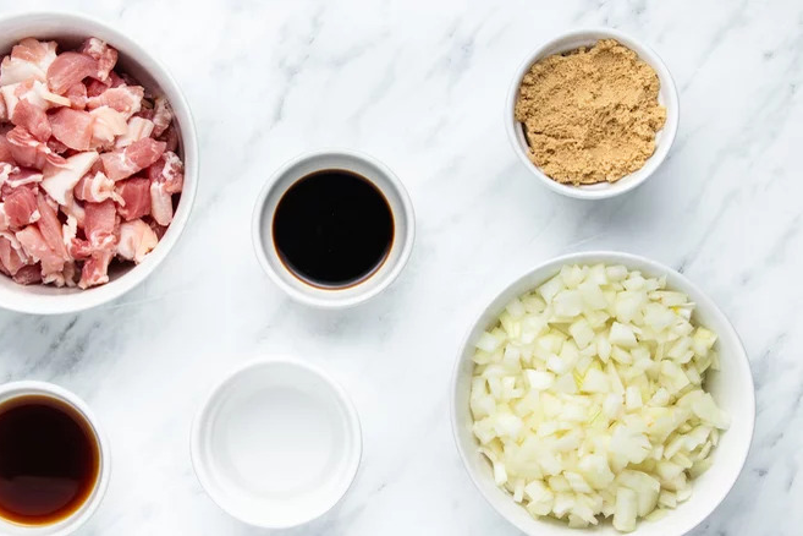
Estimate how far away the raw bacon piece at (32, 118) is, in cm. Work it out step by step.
Endpoints: (14, 107), (51, 133)
Actual size: about 2.2 cm
Size in pixels = sqrt((51 - 14)^2 + (133 - 107)^2) = 45 px
Focal length: about 1500 px
Depth = focal length * actual size / size in pixels = 1500 * 2.2 / 45 = 73.3 cm
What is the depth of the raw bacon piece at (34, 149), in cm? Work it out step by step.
Endpoints: (9, 130), (63, 163)
Actual size: about 3.1 cm
Size in pixels = sqrt((63 - 9)^2 + (163 - 130)^2) = 63 px
Depth = focal length * actual size / size in pixels = 1500 * 3.1 / 63 = 73.8 cm
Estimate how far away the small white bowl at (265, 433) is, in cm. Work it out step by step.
Endpoints: (189, 442), (362, 442)
Actual size: about 9.1 cm
Size in pixels = 362 - 189 = 173 px
Depth = focal length * actual size / size in pixels = 1500 * 9.1 / 173 = 78.9 cm
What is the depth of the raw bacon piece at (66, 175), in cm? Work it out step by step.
Endpoints: (93, 151), (59, 204)
Actual size: about 3.1 cm
Size in pixels = sqrt((93 - 59)^2 + (204 - 151)^2) = 63 px
Depth = focal length * actual size / size in pixels = 1500 * 3.1 / 63 = 73.8 cm
